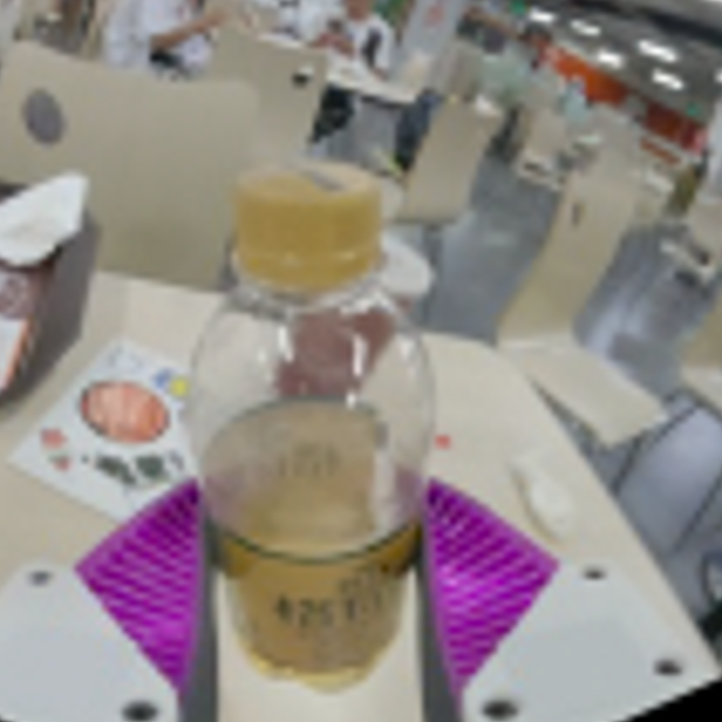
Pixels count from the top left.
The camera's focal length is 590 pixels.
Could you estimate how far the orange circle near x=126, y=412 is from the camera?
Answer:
356 mm
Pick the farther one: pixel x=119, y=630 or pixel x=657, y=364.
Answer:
Pixel x=657, y=364
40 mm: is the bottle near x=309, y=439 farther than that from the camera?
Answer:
Yes
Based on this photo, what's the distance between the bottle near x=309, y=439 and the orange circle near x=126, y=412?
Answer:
295 mm
